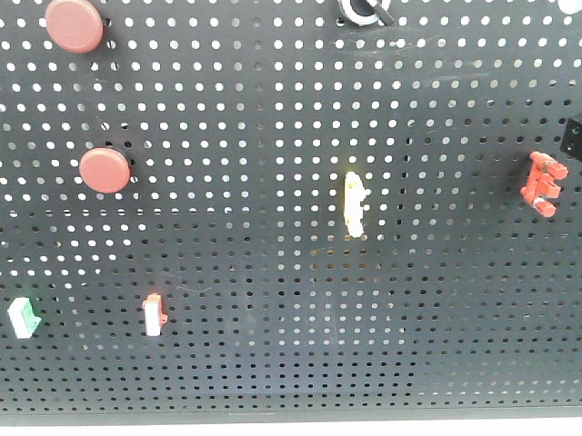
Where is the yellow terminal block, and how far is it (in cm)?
(353, 212), 36.7 cm
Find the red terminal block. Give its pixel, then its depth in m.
(541, 186), 0.373 m
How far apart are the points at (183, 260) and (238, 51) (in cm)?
19.9
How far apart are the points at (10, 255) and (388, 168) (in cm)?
35.8
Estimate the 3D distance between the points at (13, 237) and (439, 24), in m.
0.41
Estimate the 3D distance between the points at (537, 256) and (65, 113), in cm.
44.8
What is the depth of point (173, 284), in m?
0.44
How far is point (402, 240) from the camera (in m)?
0.42
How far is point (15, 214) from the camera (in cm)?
40.1
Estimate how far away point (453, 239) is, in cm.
42.8
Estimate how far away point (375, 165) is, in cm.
39.1
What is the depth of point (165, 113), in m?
0.36
